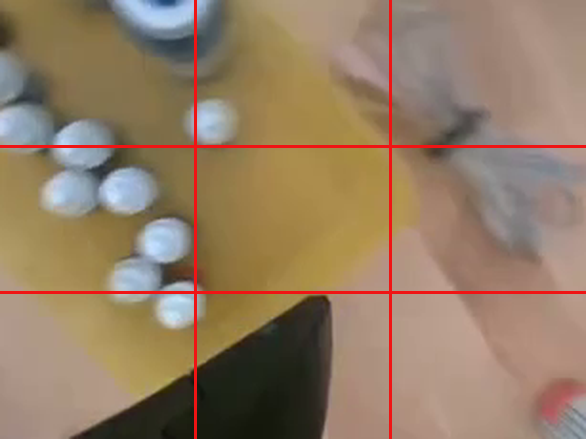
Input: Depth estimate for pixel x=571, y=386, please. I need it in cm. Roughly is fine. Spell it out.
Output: Thirty-one centimetres
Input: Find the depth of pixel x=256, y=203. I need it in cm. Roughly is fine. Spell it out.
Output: Thirty centimetres
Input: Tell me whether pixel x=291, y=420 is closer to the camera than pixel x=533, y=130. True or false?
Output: True
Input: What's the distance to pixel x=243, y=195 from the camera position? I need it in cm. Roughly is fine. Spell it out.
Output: Thirty centimetres
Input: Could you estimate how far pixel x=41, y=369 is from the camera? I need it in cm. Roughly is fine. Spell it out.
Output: Thirty centimetres
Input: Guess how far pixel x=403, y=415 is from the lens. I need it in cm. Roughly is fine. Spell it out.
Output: Thirty-one centimetres
